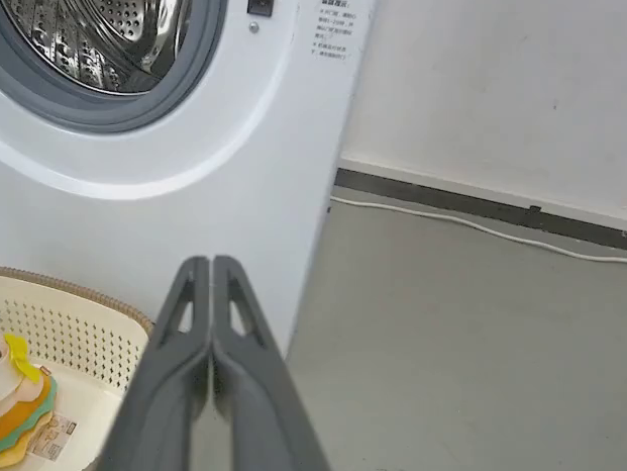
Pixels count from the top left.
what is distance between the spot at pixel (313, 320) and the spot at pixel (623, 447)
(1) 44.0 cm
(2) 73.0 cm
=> 1
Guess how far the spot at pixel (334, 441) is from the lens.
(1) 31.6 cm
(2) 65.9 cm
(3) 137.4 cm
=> 2
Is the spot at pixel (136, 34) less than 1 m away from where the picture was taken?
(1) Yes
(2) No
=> 1
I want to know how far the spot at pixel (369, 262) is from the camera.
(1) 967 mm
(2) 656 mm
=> 1
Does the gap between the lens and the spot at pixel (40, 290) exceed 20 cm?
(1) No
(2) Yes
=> 2
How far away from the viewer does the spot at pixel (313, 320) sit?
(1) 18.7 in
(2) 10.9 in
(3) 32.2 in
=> 3
